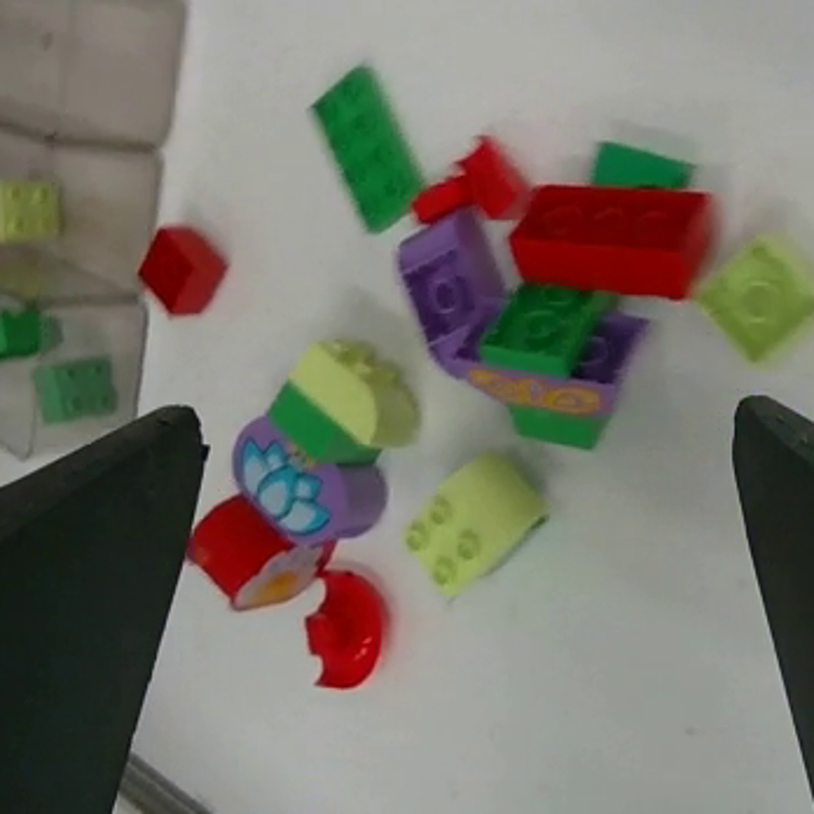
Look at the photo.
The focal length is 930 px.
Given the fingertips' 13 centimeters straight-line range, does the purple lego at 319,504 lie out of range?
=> yes
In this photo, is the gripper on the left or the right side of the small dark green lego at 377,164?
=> right
